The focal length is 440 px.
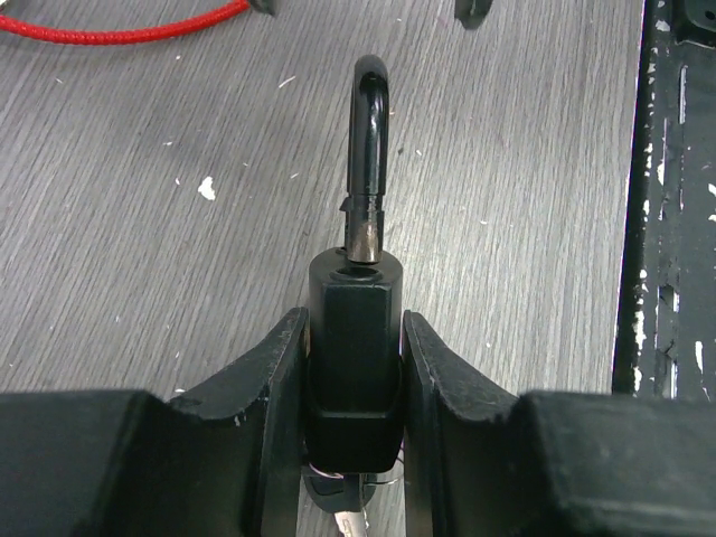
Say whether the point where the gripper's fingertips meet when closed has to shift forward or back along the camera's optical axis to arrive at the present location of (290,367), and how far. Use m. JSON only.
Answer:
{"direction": "back", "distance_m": 0.049}

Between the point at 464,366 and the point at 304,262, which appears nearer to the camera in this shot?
the point at 464,366

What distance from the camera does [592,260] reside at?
20.4 centimetres

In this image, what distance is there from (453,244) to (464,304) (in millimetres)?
27

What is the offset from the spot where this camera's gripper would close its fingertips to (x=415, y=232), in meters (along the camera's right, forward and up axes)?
(0.028, 0.046, 0.034)

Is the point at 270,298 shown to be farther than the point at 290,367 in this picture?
Yes

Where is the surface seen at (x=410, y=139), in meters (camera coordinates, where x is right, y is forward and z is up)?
(0.024, 0.207, 0.062)

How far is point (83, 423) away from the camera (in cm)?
3.4

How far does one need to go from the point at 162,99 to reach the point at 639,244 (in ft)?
0.77

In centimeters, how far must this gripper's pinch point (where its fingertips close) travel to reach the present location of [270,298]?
4.5

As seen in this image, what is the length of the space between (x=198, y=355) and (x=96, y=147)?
9.9cm

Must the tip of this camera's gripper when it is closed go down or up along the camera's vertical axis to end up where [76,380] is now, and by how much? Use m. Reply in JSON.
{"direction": "down", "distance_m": 0.024}

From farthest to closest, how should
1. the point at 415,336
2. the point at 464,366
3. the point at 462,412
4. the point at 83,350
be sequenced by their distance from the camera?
the point at 83,350 → the point at 415,336 → the point at 464,366 → the point at 462,412

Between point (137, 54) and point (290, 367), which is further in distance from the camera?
point (137, 54)

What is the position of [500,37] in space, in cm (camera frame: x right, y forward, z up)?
(7.5, 23.1, 12.3)

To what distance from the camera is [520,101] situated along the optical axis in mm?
222

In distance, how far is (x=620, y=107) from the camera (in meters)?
0.23

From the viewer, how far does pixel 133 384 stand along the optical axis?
0.16m

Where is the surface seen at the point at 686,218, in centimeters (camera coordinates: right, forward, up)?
(16.4, 21.7, 2.6)

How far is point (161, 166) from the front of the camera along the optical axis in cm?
18.6

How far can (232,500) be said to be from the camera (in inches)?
2.63

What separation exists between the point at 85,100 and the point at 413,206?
0.495 ft

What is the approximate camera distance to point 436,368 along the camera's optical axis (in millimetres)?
94

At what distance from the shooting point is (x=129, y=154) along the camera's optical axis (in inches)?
7.31

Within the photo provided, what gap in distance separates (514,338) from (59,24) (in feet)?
0.81

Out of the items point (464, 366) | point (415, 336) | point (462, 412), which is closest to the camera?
point (462, 412)

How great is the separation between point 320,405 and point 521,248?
13.4 centimetres
